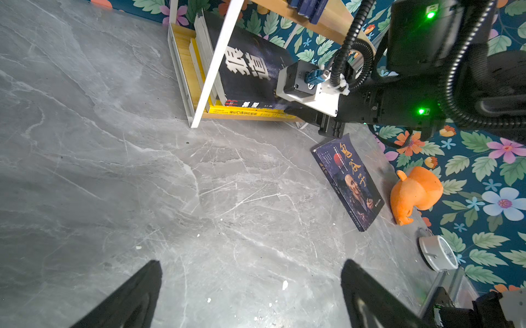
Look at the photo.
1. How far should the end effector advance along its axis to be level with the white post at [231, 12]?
15 cm
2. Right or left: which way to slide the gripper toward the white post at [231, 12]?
Left
